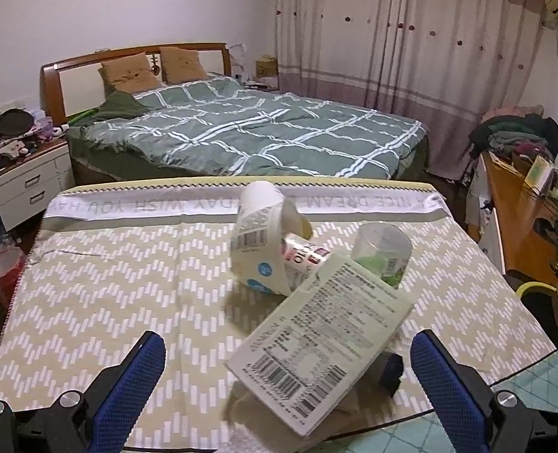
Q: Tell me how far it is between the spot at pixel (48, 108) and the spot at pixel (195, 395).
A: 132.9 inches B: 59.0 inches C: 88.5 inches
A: C
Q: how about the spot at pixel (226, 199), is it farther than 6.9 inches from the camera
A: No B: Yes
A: B
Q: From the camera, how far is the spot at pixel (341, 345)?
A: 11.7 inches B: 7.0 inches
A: B
